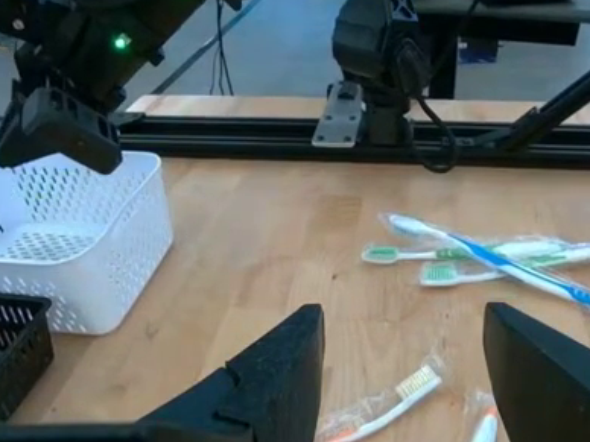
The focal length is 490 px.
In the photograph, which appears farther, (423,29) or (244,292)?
(423,29)

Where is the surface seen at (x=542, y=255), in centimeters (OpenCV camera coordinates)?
(21.5, 3.0, 40.4)

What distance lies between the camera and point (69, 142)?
1.017ft

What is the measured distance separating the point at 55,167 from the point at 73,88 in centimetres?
16.8

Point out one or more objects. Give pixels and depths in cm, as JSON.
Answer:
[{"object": "orange-handled toothbrush", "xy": [382, 421], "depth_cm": 30.4}]

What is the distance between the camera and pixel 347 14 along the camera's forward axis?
1.629 ft

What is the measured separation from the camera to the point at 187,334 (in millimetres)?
389

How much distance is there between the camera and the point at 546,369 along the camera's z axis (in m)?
0.072

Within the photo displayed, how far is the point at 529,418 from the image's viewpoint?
7.8 centimetres

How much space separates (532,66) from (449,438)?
9.787 ft

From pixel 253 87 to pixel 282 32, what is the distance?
1011 mm

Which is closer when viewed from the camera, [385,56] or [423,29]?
[385,56]

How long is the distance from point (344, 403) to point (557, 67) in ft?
9.765

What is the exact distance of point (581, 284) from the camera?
377 millimetres

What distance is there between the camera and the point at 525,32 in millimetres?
816

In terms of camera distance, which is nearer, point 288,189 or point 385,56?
point 385,56

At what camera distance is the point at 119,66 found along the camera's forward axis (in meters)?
0.348

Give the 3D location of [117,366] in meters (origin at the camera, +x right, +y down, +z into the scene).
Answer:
(-0.128, 0.107, 0.373)
